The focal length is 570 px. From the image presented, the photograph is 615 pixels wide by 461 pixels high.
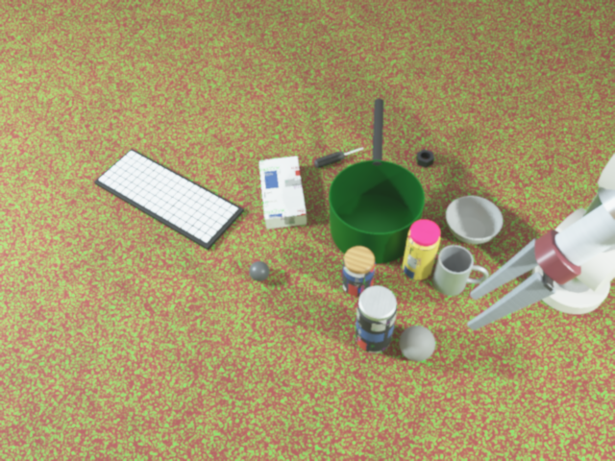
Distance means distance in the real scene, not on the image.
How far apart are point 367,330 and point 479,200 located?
434 mm

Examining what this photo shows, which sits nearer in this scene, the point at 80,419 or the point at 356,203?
the point at 80,419

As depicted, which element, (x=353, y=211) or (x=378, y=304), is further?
(x=353, y=211)

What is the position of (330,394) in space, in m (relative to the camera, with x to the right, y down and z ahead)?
(0.042, 0.305, 1.070)

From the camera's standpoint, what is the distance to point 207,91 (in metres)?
1.580

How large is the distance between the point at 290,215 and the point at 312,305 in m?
0.214

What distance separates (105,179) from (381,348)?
773 mm

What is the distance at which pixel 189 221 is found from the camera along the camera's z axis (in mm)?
1298

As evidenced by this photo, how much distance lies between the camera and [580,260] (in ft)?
2.263

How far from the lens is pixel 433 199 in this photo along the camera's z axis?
52.38 inches

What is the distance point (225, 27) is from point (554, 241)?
1341 mm

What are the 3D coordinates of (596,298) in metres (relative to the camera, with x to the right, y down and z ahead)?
(0.566, 0.133, 1.127)

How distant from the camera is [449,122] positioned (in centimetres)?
147.5

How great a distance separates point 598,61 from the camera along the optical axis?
62.68 inches

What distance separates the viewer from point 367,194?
52.80 inches

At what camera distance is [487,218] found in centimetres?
127.3

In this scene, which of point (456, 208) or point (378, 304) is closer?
point (378, 304)
